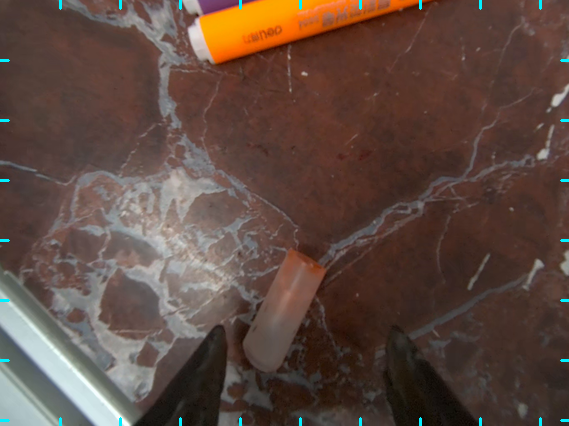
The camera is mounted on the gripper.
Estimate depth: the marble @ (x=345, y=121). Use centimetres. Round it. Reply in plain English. Close to 11cm.
